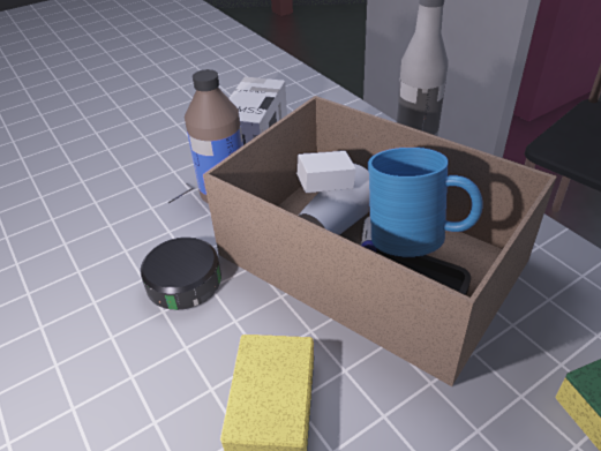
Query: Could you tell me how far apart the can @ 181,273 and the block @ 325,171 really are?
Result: 7.6 in
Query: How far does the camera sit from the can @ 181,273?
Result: 23.1 in
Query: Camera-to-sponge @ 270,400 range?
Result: 18.7 in
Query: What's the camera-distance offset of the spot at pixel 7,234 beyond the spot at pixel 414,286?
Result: 9.1 in
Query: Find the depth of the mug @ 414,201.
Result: 21.1 in
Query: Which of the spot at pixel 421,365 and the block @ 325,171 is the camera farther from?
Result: the block @ 325,171
